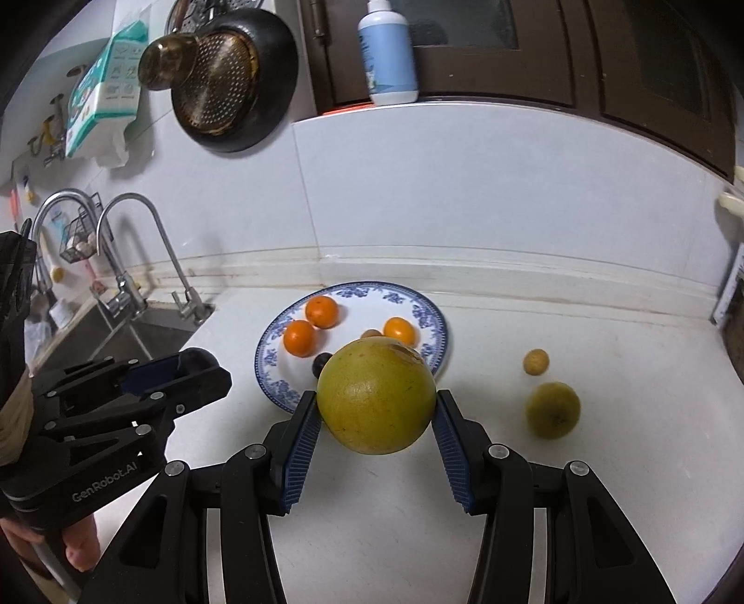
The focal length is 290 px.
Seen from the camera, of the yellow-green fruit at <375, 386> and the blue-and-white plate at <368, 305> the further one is the blue-and-white plate.
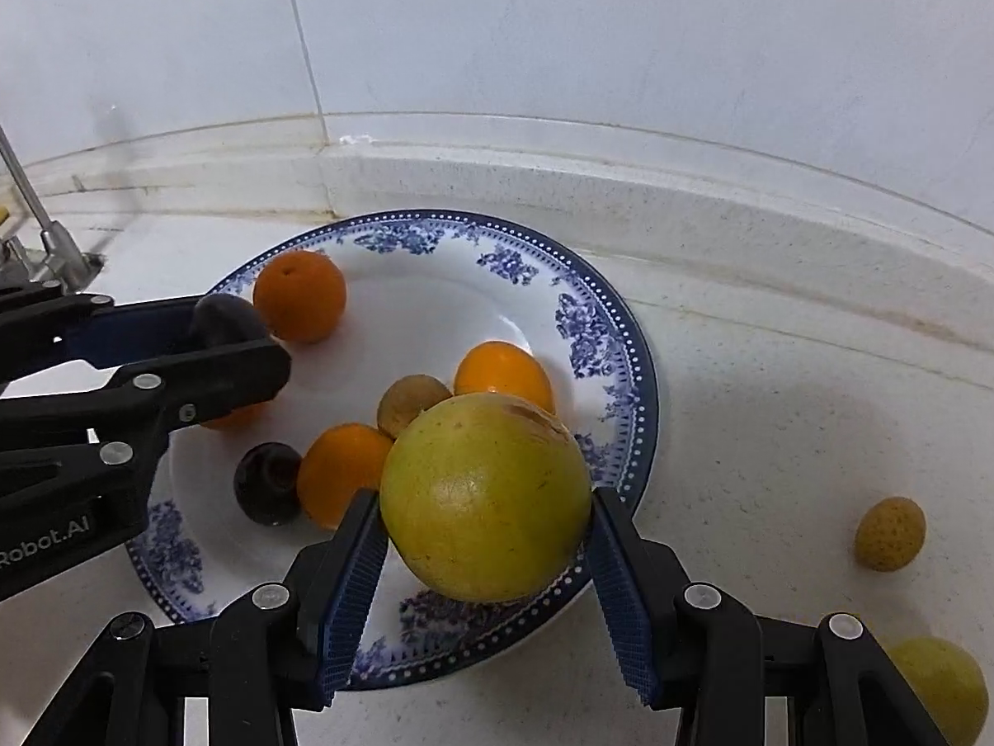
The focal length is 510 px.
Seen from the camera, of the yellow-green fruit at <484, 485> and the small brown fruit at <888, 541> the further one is the small brown fruit.
